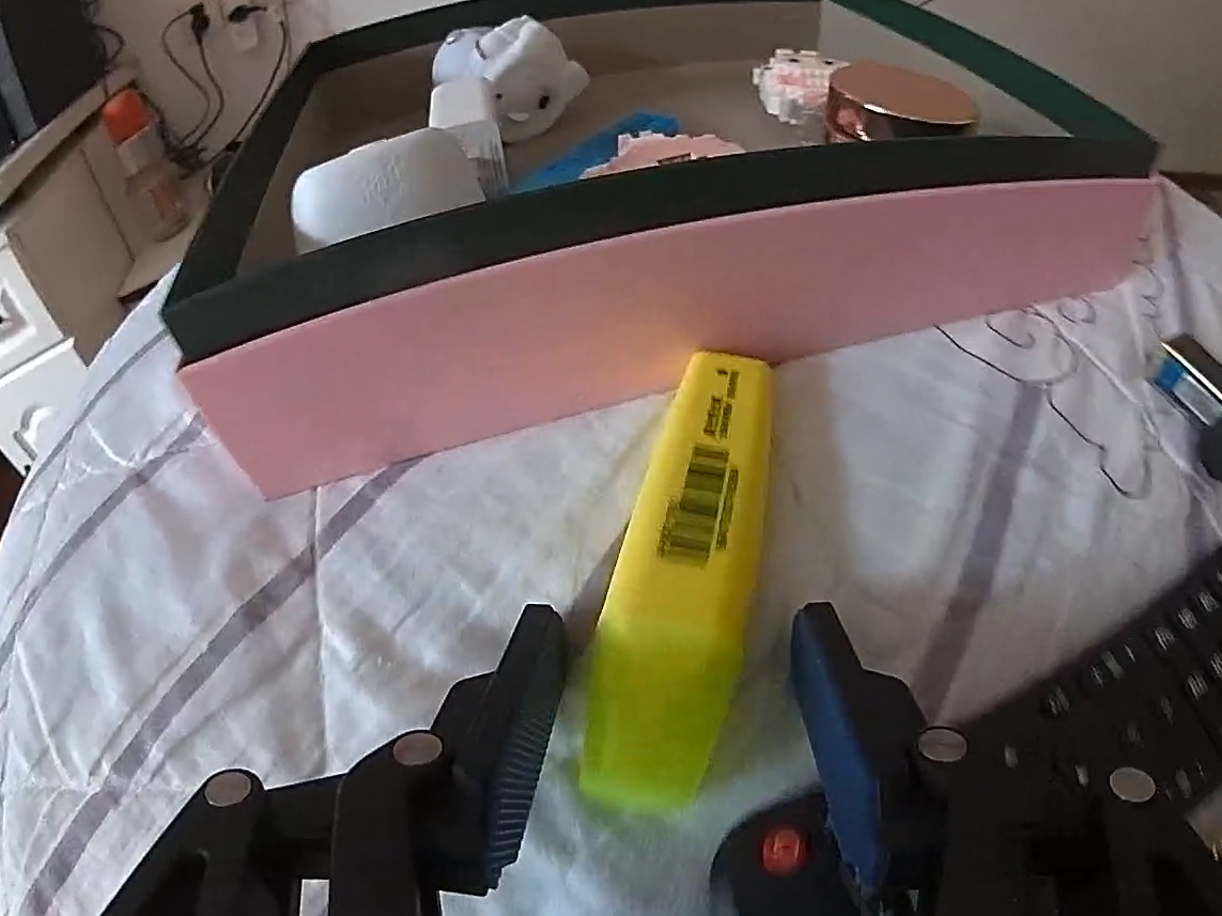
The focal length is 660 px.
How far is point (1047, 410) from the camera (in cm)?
15.5
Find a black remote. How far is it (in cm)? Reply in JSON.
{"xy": [1201, 678], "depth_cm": 9.3}
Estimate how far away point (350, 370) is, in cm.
12.5
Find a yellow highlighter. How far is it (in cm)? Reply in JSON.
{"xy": [666, 649], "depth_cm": 9.5}
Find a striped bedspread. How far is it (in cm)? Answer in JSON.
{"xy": [987, 490], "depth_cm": 14.0}
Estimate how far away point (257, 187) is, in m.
0.16
